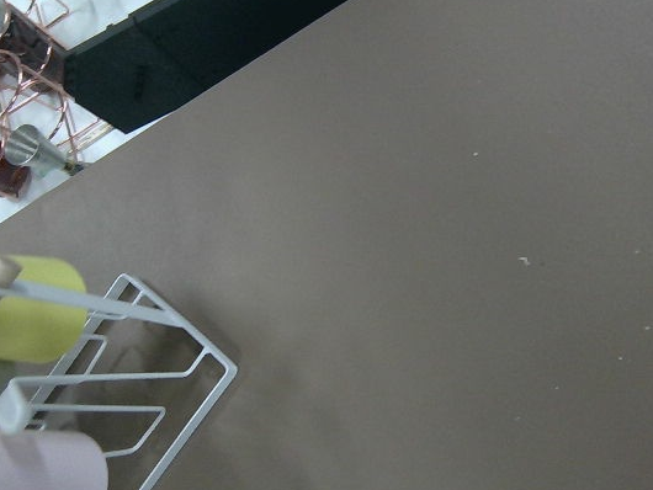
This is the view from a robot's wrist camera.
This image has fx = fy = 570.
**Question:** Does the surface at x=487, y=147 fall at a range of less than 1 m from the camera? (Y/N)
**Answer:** Y.

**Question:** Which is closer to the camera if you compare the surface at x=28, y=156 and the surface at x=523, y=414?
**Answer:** The surface at x=523, y=414.

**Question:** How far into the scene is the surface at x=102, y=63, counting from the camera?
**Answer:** 0.519 m.

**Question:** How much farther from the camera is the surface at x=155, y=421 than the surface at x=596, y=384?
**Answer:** 0.085 m.

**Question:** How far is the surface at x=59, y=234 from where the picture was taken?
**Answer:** 0.523 m.

